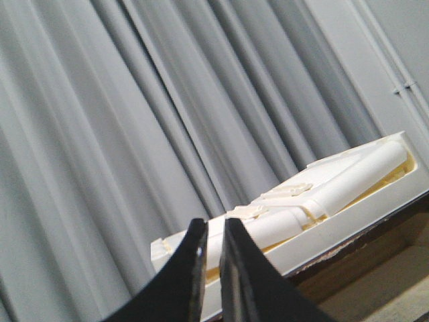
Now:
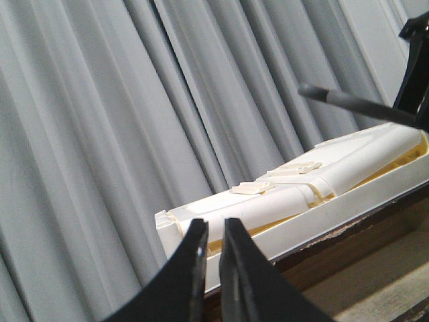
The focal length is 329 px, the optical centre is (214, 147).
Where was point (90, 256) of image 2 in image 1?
[88, 290]
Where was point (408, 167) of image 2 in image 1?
[397, 184]
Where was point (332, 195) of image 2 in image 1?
[325, 216]
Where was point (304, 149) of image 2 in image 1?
[298, 168]
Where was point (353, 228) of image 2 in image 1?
[347, 248]
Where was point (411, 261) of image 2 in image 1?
[409, 278]
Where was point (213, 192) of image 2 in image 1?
[210, 216]
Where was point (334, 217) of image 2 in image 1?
[328, 238]
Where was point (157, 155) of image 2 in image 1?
[152, 182]
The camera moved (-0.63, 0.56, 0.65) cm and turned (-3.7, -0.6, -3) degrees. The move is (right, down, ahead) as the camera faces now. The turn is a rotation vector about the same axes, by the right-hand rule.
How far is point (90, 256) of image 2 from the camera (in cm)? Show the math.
Same point in image 1: (88, 290)
Lens distortion: small
Without the rotation = (88, 290) rotated by (3.7, 0.6, 3) degrees = (88, 258)
Shift in x = 88 - 90 = -2 px, too small to triangulate
Depth by eye ≈ 79.2 cm
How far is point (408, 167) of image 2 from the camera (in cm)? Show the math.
Same point in image 1: (397, 184)
Lens distortion: small
Without the rotation = (397, 184) rotated by (3.7, 0.6, 3) degrees = (399, 172)
Shift in x = 399 - 408 = -9 px, too small to triangulate
Depth by eye ≈ 36.9 cm
